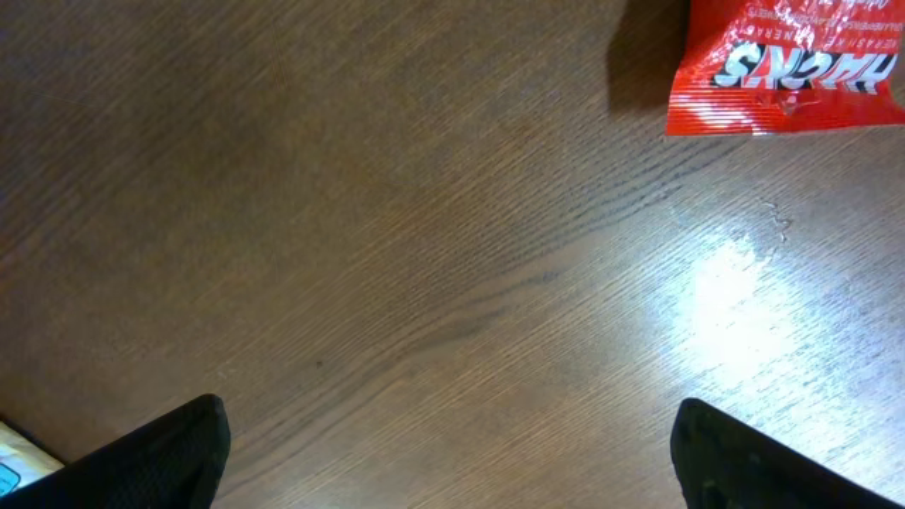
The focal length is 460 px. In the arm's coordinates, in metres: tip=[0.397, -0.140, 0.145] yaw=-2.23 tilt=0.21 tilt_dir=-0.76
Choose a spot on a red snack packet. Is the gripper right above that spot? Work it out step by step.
Red snack packet: at (789, 58)
Where the gripper would land: (443, 256)
Offset right in the picture ≈ 0.148 m
Offset up in the picture ≈ 0.095 m
Picture right, in the arm's axes = (cos(yaw), sin(yaw)) = (cos(-2.23), sin(-2.23)) = (-0.612, -0.790)
Picture up, in the arm's axes = (-sin(yaw), cos(yaw)) = (0.790, -0.612)
Move = offset right · picture right + offset up · picture up = 0.148 · (-0.612, -0.790) + 0.095 · (0.790, -0.612) = (-0.016, -0.175) m
Goal = tip + move = (0.397, -0.140) + (-0.016, -0.175) = (0.381, -0.315) m
Length of the move = √((-0.016)² + (-0.175)²) = 0.176 m
Lined up (within 0.02 m)? 0.176 ≥ 0.02, so no
